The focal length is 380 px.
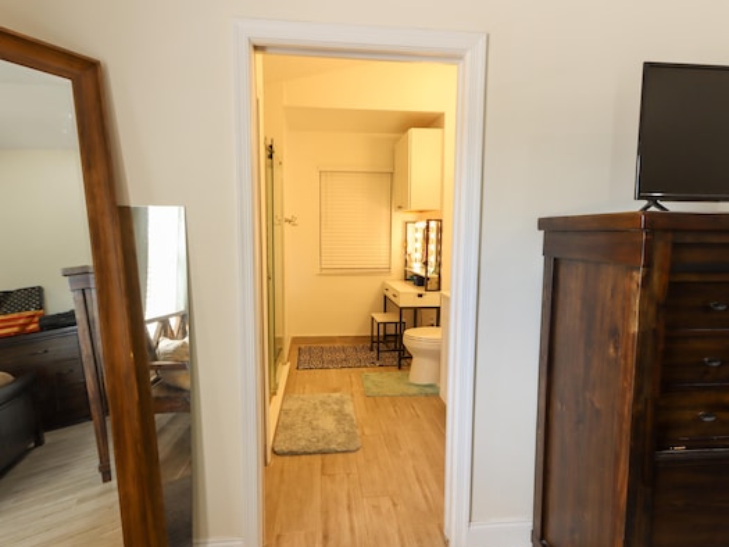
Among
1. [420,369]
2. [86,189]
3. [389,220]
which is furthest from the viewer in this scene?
[389,220]

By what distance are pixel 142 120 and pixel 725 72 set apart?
1.89m

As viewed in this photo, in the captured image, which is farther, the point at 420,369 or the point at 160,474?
the point at 420,369

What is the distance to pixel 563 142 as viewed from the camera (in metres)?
1.48

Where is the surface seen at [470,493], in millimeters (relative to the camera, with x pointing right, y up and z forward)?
(434, -907, 1583)

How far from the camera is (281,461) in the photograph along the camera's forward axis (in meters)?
2.23

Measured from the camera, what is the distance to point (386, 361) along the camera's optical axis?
3.97 m

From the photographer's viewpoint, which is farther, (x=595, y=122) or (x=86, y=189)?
(x=595, y=122)

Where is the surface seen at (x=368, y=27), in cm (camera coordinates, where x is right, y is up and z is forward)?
(1, 86, 134)

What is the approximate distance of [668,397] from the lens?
1.10m

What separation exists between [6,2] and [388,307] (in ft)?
13.0

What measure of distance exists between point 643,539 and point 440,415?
1761 mm

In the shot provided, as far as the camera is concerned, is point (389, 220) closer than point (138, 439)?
No

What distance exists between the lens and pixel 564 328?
136 centimetres

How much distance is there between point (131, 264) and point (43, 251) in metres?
0.24

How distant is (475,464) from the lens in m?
1.58

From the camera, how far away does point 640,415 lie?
3.41ft

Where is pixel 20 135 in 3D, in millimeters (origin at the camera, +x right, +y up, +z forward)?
(-1014, 406, 1102)

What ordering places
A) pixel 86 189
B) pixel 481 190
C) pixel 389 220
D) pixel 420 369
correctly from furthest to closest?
pixel 389 220
pixel 420 369
pixel 481 190
pixel 86 189

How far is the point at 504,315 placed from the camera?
153 centimetres

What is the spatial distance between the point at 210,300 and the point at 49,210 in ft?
1.80

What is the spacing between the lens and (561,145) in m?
1.48

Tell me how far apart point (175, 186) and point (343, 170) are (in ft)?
10.9
